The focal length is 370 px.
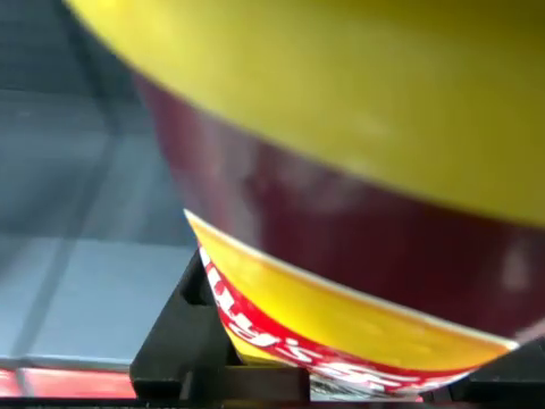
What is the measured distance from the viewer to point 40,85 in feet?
1.626

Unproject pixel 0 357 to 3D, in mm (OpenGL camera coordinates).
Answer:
(-253, -143, -358)

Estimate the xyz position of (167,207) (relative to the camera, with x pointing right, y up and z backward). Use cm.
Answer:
(-13.0, -0.4, -46.6)

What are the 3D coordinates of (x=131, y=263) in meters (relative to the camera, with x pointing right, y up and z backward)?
(-0.157, -0.065, -0.419)

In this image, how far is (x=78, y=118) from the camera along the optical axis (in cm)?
52.1

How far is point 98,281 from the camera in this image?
1.327ft

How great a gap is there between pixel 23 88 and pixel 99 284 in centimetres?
29.6

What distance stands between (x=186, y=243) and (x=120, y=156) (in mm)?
169

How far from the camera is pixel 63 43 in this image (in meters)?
0.447

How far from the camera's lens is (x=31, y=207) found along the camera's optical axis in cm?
45.5

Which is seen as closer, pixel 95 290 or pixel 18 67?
pixel 95 290

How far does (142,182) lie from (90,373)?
0.230 metres

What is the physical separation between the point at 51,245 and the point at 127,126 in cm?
18.8

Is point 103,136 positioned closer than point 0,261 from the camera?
No

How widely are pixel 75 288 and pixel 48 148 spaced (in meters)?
0.216

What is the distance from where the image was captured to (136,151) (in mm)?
513

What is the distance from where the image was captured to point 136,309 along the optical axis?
386mm

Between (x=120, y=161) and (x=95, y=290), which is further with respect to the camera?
(x=120, y=161)

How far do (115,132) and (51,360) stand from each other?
11.80 inches

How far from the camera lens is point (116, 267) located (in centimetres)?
41.4

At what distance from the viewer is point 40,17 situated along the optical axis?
42.6 centimetres
